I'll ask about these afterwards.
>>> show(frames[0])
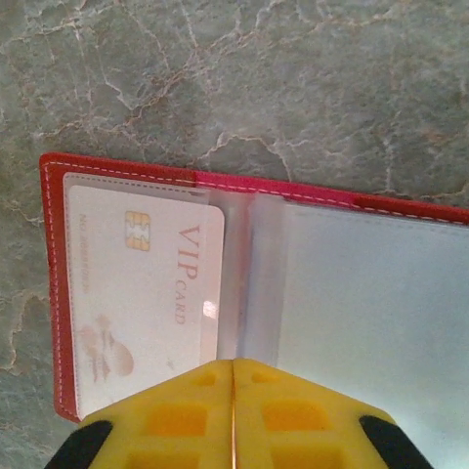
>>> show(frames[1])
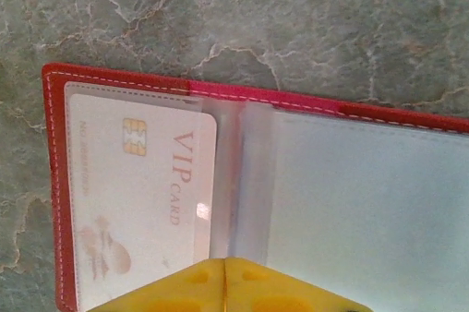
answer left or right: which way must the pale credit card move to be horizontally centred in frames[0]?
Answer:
Right
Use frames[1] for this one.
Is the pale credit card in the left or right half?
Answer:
Left
